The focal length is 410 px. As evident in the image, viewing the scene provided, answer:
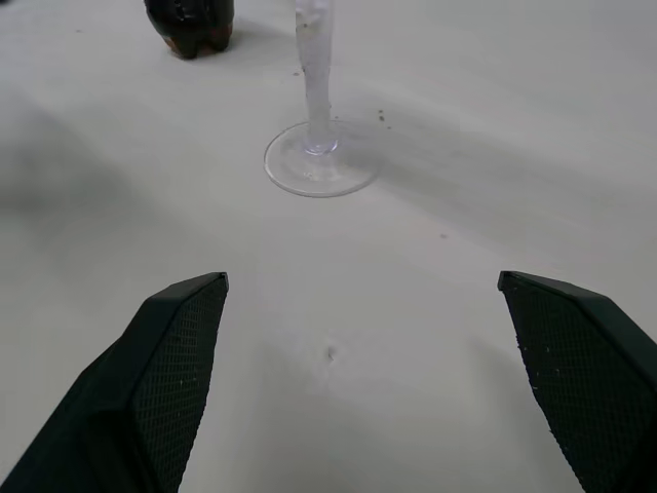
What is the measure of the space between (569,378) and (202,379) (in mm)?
71

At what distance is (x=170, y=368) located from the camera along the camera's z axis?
2.67 inches

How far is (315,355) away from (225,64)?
253mm

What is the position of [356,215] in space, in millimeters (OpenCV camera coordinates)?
(16, -15, 200)

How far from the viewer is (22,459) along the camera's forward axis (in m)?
0.052

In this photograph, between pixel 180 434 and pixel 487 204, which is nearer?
pixel 180 434

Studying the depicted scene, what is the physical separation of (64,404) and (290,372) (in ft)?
0.289

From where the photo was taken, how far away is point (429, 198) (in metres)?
0.204

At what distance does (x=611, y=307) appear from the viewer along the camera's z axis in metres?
0.073

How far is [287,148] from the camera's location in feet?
0.774

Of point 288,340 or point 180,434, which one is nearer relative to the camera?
point 180,434

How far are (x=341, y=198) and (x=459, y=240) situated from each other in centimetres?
6.3

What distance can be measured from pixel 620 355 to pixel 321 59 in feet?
0.545

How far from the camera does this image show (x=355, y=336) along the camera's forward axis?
153mm

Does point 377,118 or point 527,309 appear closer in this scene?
point 527,309

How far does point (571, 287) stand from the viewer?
3.33 inches

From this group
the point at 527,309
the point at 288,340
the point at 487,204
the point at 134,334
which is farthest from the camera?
the point at 487,204

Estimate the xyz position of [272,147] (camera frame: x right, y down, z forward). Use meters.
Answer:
(-0.031, -0.058, 0.236)

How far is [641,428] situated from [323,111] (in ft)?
0.615

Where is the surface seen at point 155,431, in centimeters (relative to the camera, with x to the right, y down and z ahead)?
(-2.7, 2.9, 6.2)

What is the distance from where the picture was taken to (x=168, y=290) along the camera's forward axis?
0.276 feet

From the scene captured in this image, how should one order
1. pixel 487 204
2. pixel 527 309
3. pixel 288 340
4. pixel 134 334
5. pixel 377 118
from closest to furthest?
1. pixel 134 334
2. pixel 527 309
3. pixel 288 340
4. pixel 487 204
5. pixel 377 118

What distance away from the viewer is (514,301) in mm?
96
